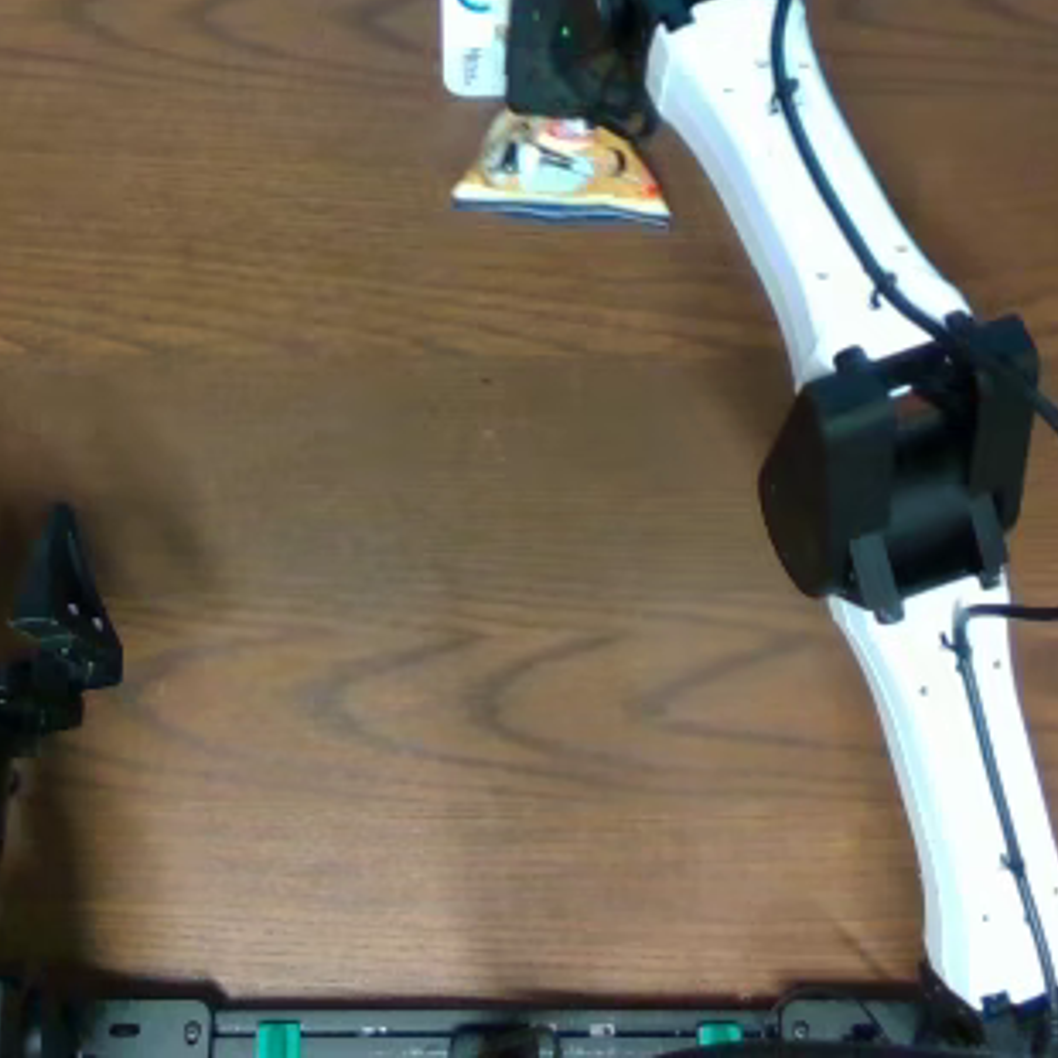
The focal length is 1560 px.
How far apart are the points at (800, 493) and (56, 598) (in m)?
0.32
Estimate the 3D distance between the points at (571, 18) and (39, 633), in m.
0.41
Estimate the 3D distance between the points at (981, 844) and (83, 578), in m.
0.42
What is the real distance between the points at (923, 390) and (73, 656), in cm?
38.6
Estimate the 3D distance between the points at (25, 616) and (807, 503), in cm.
33.9
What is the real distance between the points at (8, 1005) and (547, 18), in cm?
56.5
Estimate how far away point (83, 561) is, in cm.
73.8
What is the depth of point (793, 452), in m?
0.64
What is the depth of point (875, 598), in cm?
64.6
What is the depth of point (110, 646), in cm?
72.2
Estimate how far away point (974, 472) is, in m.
0.65
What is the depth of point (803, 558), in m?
0.67
